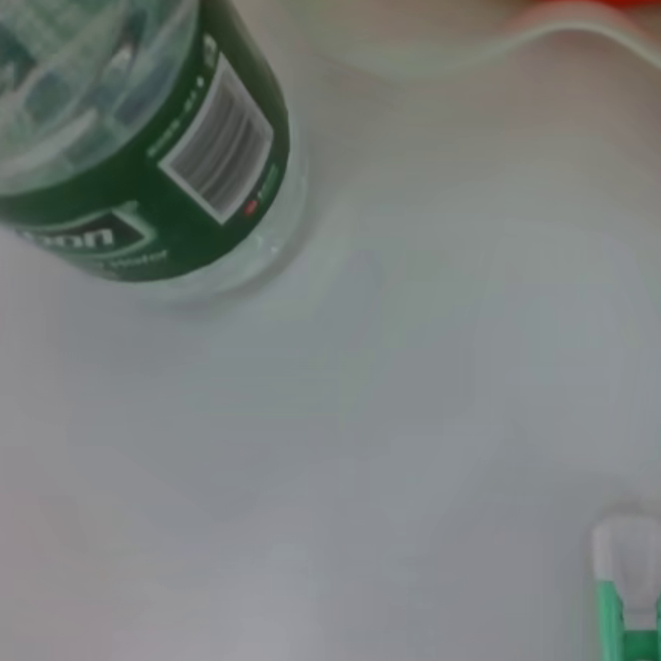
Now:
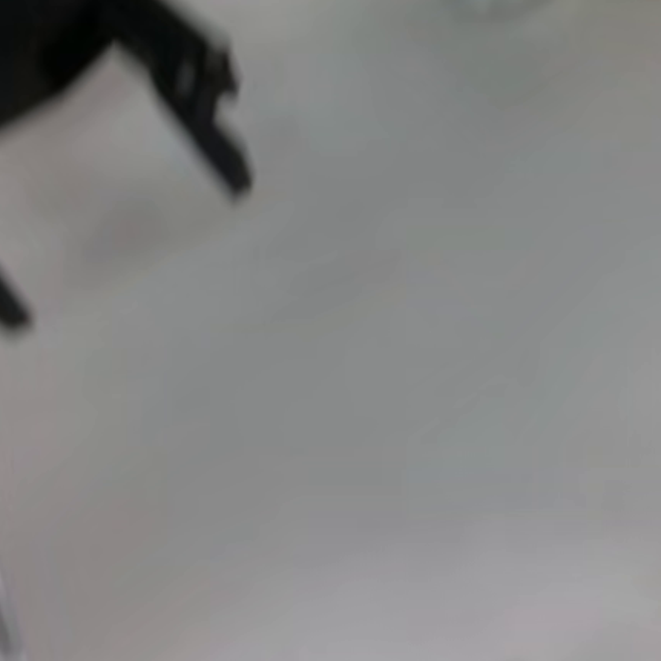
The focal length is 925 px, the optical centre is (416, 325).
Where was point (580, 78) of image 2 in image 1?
[394, 404]
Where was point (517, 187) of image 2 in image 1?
[367, 629]
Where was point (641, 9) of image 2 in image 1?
[441, 256]
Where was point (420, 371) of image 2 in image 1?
out of view
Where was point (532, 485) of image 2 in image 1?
out of view
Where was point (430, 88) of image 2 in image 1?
[174, 497]
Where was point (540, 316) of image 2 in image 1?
out of view
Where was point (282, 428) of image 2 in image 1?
out of view
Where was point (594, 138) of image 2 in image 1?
[451, 501]
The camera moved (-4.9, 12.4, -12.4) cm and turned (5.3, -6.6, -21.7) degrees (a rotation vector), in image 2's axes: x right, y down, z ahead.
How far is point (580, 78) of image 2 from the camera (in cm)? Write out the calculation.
Match in image 1: (394, 404)
Lens distortion: small
With the camera's turn undone = (394, 404) rotated by (-5.3, 6.6, 21.7) degrees = (454, 496)
Shift in y = 496 - 78 = 418 px
Pixels from centre = 496 - 325 = 171 px
Depth = (focal length * move down - pixels from centre * move ahead) / shift = (925 * 12.4 - 171 * (-12.4)) / 418 = (11470 - (-2120.4)) / 418 = 13590.4 / 418 = 32.5 cm
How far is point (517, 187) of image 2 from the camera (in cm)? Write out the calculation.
Match in image 1: (367, 629)
Lens distortion: small
With the camera's turn undone = (367, 629) rotated by (-5.3, 6.6, 21.7) degrees = (343, 701)
Shift in y = 701 - 187 = 514 px
Pixels from centre = 701 - 325 = 376 px
Depth = (focal length * move down - pixels from centre * move ahead) / shift = (925 * 12.4 - 376 * (-12.4)) / 514 = (11470 - (-4662.4)) / 514 = 16132.4 / 514 = 31.4 cm
